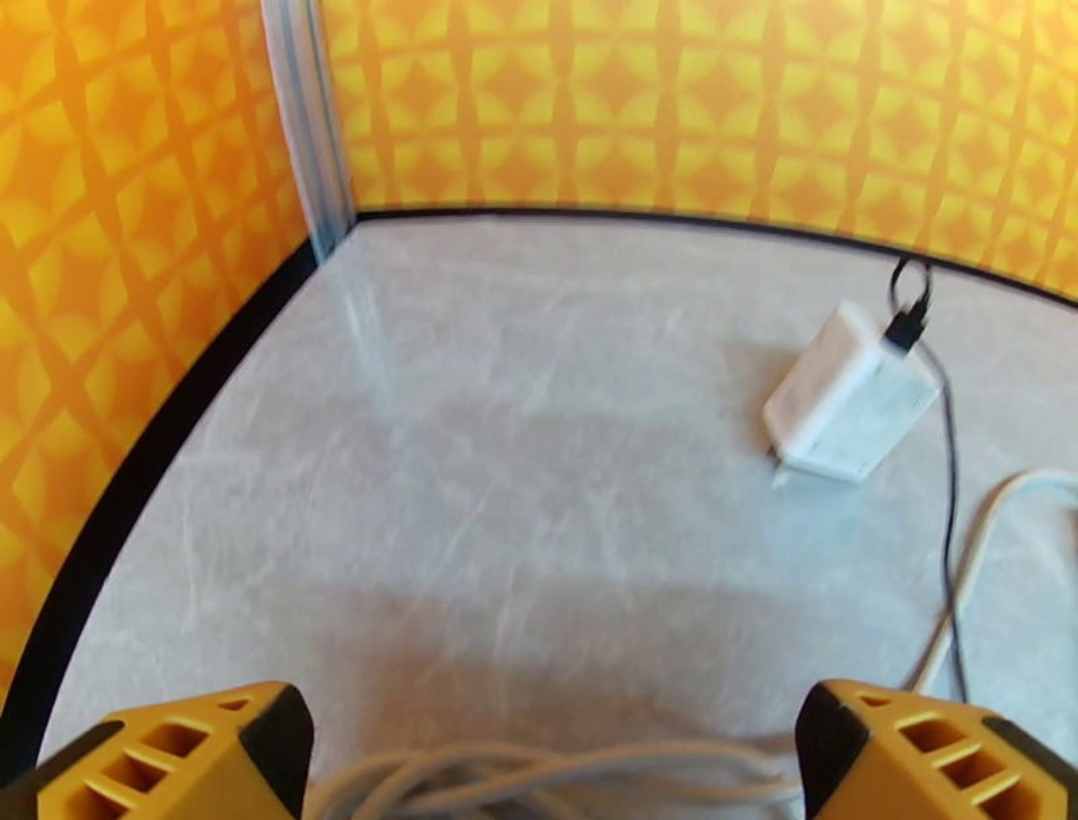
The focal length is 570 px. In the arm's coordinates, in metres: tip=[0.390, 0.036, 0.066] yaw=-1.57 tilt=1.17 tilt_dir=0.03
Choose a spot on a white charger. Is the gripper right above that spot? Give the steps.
White charger: at (850, 391)
Going straight down, the gripper lands at: (563, 756)
Gap right in the image ≈ 0.100 m
Gap up in the image ≈ 0.097 m
Image right, in the arm's axes = (cos(yaw), sin(yaw)) = (cos(-1.57), sin(-1.57)) = (0.001, -1.000)
Image up, in the arm's axes = (-sin(yaw), cos(yaw)) = (1.000, 0.001)
Move = gap right × image right + gap up × image up = 0.100 × (0.001, -1.000) + 0.097 × (1.000, 0.001) = (0.097, -0.100) m
New position = tip + move = (0.390, 0.036) + (0.097, -0.100) = (0.487, -0.064) m
Distance to move = √(0.097² + (-0.100)²) = 0.139 m
Lined up (within 0.02 m)? 0.139 ≥ 0.02, so no
